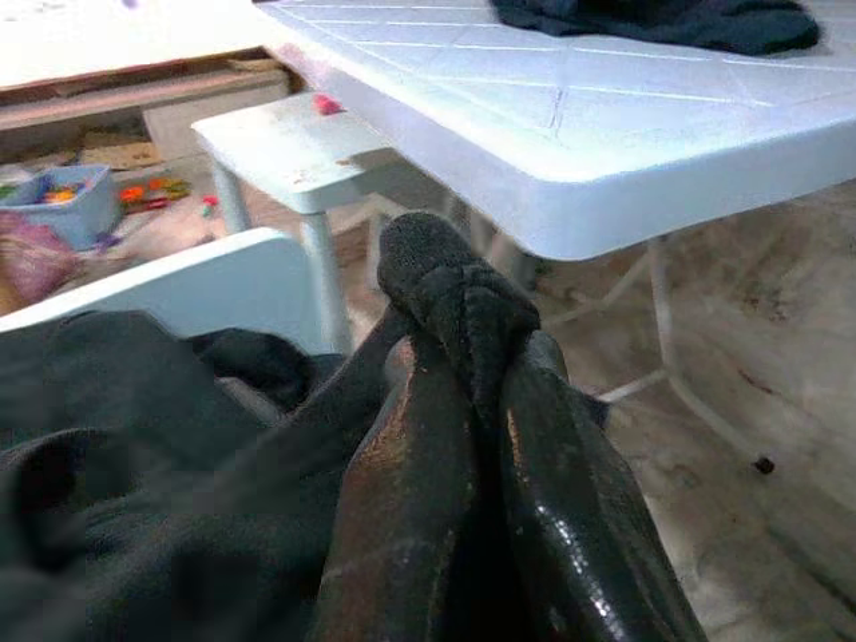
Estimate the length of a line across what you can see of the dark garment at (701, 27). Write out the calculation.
Real size ≈ 23.3 cm
Edges: (519, 27), (819, 27)
Size in the image = 819 - 519 = 300 px
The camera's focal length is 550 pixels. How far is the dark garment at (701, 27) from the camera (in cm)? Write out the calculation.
Distance = focal length × real size / size in the image = 550 × 23.3 / 300 = 42.7 cm
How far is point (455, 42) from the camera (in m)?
0.470
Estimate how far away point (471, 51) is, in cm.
44.1
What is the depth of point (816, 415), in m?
1.009
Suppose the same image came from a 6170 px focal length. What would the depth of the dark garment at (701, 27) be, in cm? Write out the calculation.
Distance = focal length × real size / size in the image = 6170 × 23.3 / 300 = 479.2 cm
